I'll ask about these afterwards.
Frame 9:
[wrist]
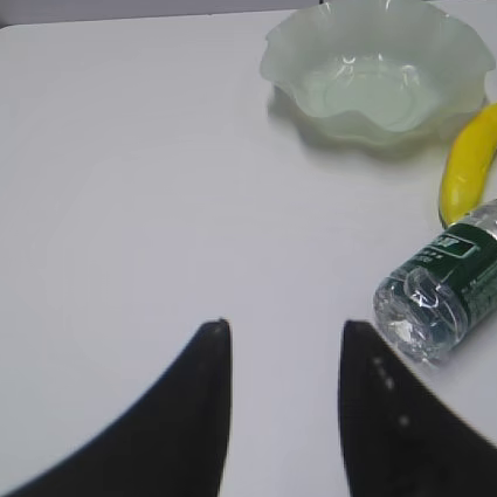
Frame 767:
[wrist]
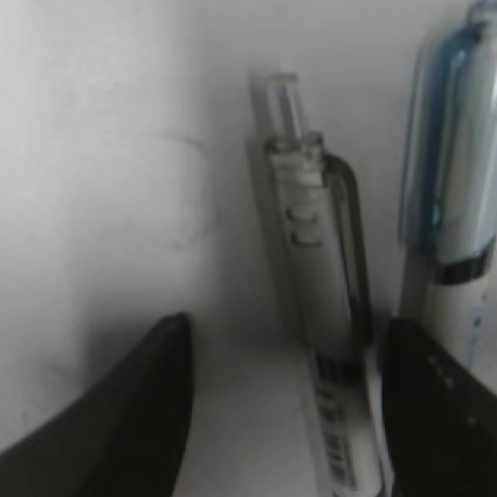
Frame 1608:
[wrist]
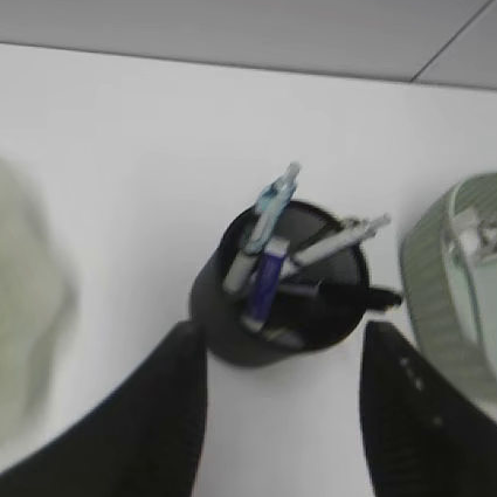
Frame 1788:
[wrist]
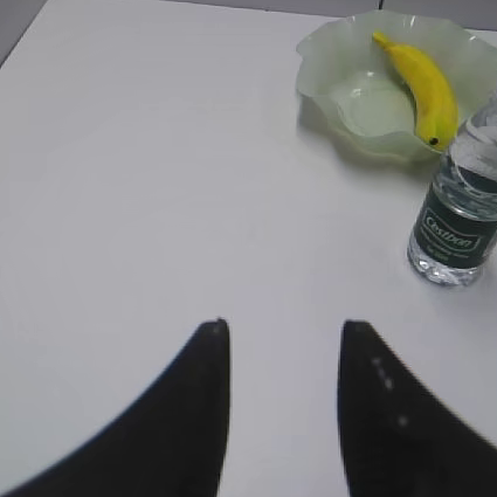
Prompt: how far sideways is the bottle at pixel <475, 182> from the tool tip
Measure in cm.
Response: right 12.4 cm

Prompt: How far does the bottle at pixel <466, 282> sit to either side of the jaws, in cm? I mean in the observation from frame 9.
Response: right 11.2 cm

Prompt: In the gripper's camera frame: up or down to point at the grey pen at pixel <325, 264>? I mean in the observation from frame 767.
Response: up

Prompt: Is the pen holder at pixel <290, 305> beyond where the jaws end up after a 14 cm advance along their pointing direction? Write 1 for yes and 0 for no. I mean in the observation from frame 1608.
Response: 1

